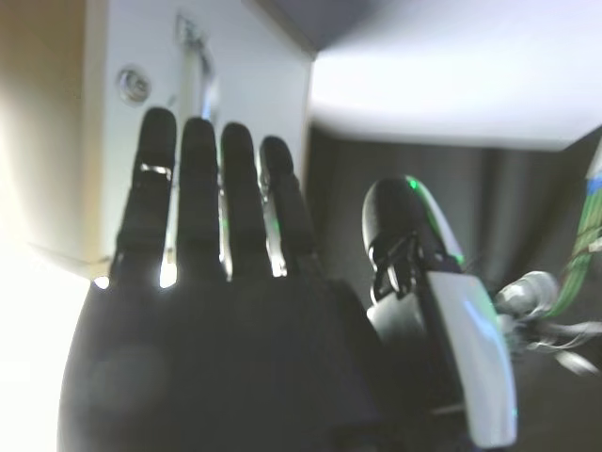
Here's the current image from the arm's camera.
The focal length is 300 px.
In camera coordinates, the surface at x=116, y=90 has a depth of nineteen centimetres.
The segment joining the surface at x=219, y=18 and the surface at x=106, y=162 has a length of seventeen centimetres.
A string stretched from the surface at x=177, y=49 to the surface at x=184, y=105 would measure four centimetres.
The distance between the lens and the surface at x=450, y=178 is seventy-four centimetres.
